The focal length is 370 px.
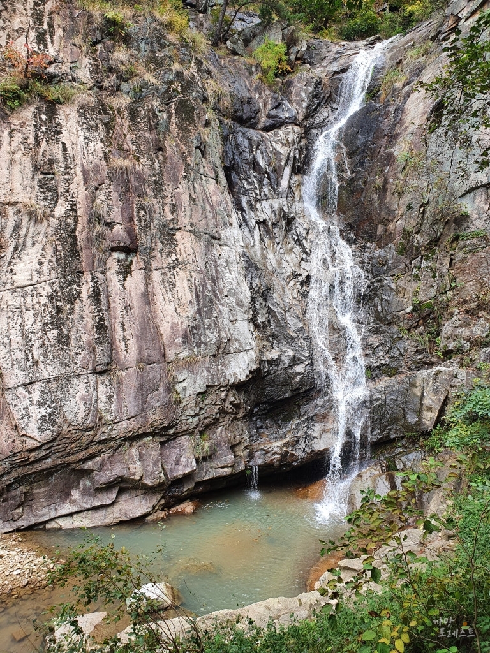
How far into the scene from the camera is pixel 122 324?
368 inches

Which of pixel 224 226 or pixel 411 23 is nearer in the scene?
pixel 224 226

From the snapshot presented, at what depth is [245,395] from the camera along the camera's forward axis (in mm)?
10523

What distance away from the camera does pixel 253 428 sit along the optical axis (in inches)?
424

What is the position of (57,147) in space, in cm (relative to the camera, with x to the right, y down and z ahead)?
(-486, -464, 967)

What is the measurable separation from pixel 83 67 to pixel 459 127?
1130 centimetres

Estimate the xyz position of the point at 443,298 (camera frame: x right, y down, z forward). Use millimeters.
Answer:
(5830, -836, 10977)

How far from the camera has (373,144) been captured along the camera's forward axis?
14.4m

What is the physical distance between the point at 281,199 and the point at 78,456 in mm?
10523

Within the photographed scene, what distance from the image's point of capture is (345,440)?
10.8 m

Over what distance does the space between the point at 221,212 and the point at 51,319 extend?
567 cm

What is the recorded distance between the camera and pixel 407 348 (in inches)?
449

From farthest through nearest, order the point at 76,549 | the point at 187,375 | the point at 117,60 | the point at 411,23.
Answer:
the point at 411,23, the point at 117,60, the point at 187,375, the point at 76,549

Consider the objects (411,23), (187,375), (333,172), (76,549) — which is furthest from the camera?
(411,23)

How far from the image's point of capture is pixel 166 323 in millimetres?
9773

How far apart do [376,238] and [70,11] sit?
11820mm

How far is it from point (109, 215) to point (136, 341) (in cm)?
348

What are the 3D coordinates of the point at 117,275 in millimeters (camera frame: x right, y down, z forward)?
(-3298, -1308, 9617)

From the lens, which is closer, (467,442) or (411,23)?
(467,442)

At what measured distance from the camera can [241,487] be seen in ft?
35.1

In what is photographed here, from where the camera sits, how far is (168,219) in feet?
34.5

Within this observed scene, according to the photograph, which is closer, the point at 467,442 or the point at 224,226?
the point at 467,442

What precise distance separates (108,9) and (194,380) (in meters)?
11.9
